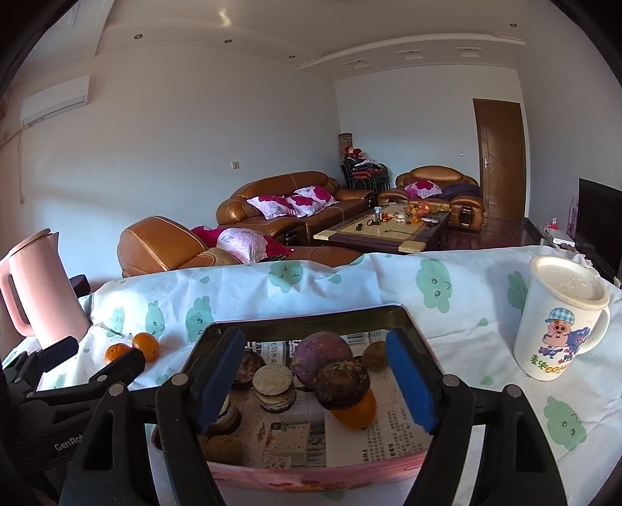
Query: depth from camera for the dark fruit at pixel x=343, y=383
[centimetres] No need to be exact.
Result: Close to 14 centimetres.
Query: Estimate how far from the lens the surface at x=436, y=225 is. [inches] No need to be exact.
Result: Looks like 65 inches.
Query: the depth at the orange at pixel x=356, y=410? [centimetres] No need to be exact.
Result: About 14 centimetres.
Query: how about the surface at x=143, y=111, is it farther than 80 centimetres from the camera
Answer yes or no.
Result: Yes.
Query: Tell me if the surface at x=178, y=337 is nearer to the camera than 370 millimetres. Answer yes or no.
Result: Yes.
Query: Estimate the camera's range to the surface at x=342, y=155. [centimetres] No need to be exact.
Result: 416 centimetres.
